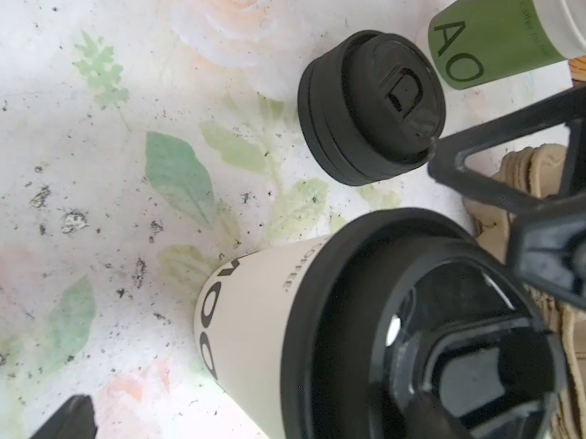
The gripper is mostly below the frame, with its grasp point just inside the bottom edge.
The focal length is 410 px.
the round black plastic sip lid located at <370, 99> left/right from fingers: 2.7 inches right
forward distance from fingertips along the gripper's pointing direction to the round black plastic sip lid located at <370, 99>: 6.5 inches
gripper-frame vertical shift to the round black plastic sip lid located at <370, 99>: 1.0 inches up
